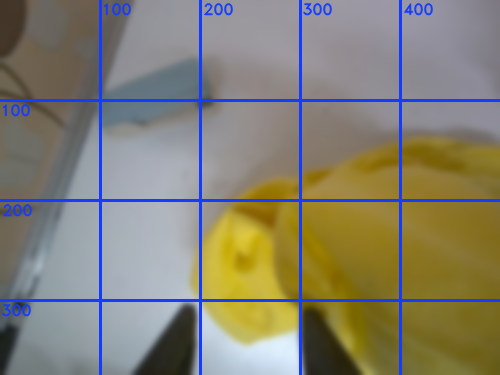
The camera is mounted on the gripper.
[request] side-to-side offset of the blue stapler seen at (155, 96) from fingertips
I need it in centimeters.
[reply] 10.6 left
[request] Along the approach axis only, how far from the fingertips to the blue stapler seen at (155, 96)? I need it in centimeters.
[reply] 20.8
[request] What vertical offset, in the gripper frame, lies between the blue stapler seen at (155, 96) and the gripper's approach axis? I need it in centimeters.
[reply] 6.4 up
